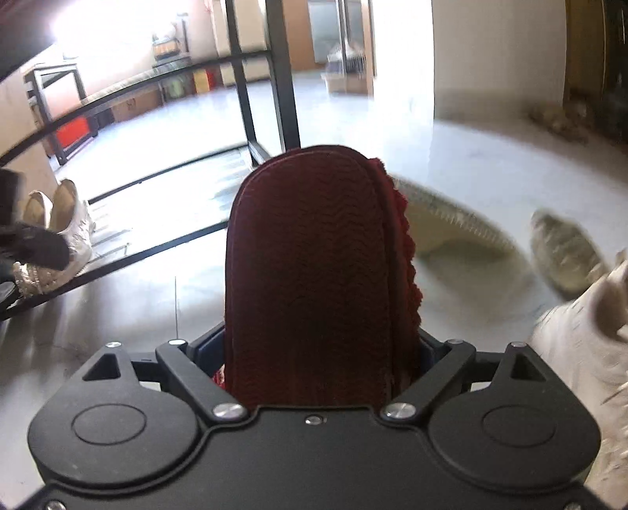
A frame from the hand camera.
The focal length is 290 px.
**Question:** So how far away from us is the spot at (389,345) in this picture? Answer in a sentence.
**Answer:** The depth is 4.0 inches.

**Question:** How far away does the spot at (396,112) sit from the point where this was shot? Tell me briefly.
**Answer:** Looks like 35.7 inches.

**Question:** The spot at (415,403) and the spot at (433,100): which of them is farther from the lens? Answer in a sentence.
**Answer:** That would be the spot at (433,100).

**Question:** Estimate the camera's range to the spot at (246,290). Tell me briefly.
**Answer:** Maybe 4.3 inches.

